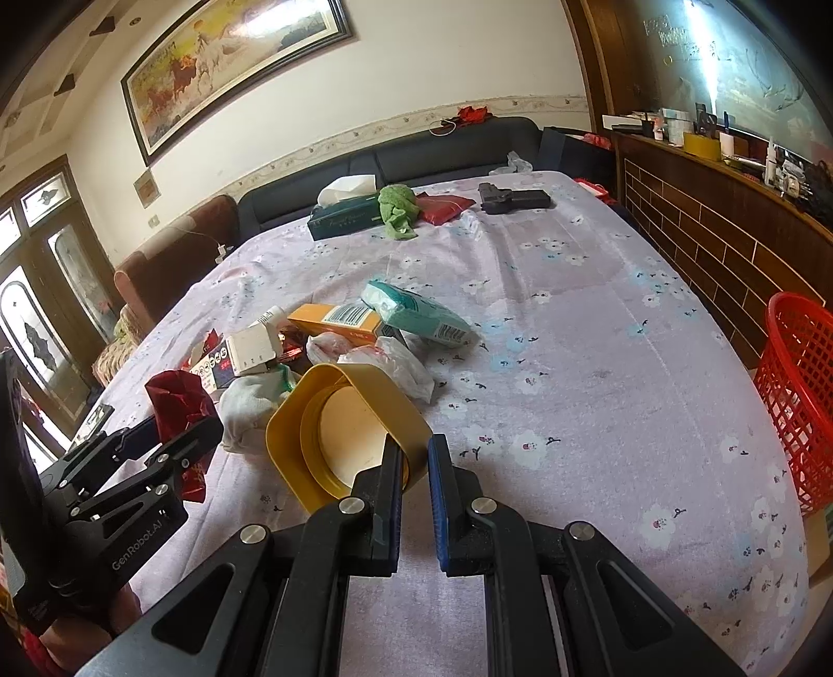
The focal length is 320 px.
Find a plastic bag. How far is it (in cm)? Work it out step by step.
Position in the image: (389, 353)
Edges: (359, 347), (434, 383)
Size in the image = sqrt((434 - 359)^2 + (383 - 347)^2) = 83 px
True size ≈ 5.6 cm
Depth = focal length * true size / size in the image = 320 * 5.6 / 83 = 21.6 cm
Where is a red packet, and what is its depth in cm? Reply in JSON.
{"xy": [180, 403], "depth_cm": 15.6}
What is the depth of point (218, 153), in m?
1.56
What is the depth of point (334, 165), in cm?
145.5
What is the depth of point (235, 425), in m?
0.19
